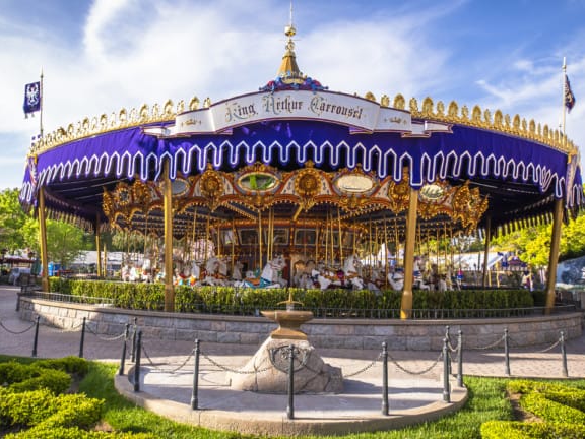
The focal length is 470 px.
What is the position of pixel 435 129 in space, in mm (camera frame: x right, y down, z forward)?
(4197, -2642, 13603)

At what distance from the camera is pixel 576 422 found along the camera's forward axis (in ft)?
21.0

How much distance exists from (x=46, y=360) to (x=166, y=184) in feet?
23.1

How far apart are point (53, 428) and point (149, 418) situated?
4.31 feet

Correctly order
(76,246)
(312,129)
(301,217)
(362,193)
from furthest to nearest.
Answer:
1. (76,246)
2. (301,217)
3. (362,193)
4. (312,129)

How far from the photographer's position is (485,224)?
2622cm

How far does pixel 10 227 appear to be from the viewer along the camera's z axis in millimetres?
48726

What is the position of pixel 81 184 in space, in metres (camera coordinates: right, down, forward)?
(-9.10, -1.52, 20.51)

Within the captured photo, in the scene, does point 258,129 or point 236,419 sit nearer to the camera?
point 236,419

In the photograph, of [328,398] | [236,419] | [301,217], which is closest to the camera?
[236,419]

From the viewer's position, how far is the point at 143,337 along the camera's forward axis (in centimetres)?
1430

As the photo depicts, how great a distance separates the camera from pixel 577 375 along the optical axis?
10215 mm

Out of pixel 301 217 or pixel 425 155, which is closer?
pixel 425 155

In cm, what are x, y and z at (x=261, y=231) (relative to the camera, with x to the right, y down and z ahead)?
(-137, 52, 2085)

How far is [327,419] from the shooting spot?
6247 millimetres

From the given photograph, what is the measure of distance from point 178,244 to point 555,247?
2873 cm

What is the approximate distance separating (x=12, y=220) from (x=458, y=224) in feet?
150

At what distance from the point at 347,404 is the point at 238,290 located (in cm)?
775

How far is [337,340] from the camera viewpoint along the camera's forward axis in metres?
13.3

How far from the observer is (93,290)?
55.9 feet

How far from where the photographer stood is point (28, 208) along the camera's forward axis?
20.9 metres

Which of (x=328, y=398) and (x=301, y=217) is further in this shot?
(x=301, y=217)

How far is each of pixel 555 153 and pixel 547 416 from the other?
11.7 metres
